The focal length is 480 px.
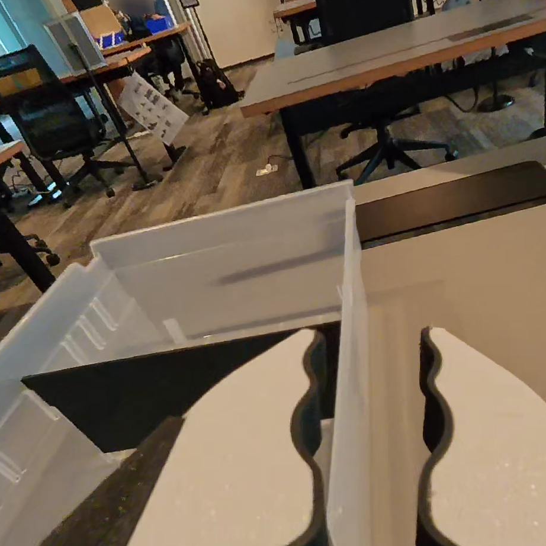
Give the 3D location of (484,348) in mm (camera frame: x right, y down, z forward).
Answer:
(147, 51, 310)

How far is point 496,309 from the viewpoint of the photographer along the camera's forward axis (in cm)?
34.1

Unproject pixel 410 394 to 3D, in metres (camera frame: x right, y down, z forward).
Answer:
(0.090, 0.080, 0.298)

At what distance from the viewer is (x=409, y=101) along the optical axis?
1683mm

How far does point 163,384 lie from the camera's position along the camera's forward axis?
29.8 centimetres

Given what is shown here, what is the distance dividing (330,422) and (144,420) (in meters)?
0.120

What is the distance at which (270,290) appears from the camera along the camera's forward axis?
41.6 centimetres

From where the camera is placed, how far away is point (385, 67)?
5.152 ft

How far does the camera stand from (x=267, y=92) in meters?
1.785

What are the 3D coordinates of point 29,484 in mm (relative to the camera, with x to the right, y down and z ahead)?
(-135, 122, 286)

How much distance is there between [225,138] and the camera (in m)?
4.782

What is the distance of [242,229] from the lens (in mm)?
393

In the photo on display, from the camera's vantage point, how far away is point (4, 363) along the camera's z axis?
1.013ft
